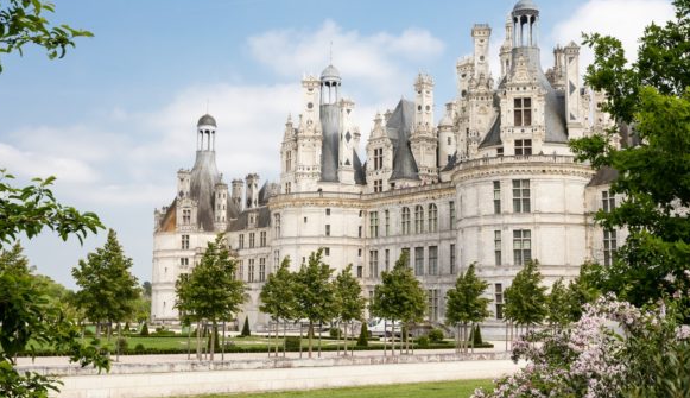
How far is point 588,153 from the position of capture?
16703 mm

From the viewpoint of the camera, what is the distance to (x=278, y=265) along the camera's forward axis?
234 feet

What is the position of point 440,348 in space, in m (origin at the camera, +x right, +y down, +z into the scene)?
(6.09, 9.58, 50.52)

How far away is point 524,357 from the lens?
1199 centimetres

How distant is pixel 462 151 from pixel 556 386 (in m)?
53.2

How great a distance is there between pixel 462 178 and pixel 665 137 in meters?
44.0

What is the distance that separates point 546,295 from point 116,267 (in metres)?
27.9

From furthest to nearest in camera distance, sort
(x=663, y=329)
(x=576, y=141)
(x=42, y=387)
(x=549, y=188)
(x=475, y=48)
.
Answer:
(x=475, y=48), (x=549, y=188), (x=576, y=141), (x=663, y=329), (x=42, y=387)

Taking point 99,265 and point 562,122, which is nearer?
point 99,265

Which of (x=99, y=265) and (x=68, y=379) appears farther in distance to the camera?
(x=99, y=265)

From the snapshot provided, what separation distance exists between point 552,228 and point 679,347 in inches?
1857

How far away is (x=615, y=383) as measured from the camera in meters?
8.82

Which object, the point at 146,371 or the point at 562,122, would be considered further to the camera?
the point at 562,122

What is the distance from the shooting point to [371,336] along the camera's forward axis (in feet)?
209

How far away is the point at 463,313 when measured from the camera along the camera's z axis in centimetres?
4602

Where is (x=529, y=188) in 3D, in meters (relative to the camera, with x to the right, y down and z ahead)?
(12.74, -0.74, 54.27)

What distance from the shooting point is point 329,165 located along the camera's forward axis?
73.2 meters

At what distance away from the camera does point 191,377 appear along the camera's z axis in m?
25.4

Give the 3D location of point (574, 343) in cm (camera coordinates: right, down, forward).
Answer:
(298, 188, 1020)

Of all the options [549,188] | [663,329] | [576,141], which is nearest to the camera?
[663,329]

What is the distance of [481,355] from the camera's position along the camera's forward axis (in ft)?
121

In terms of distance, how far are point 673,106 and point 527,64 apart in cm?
4683

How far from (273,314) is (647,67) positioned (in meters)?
37.9
